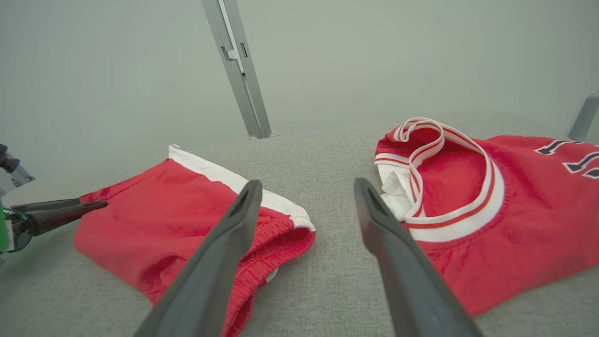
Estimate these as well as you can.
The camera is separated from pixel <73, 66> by 64.4 centimeters.
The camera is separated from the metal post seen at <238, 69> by 63.4 centimeters.
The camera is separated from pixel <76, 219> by 26.9 centimeters.
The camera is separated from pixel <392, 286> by 6.8 centimeters.
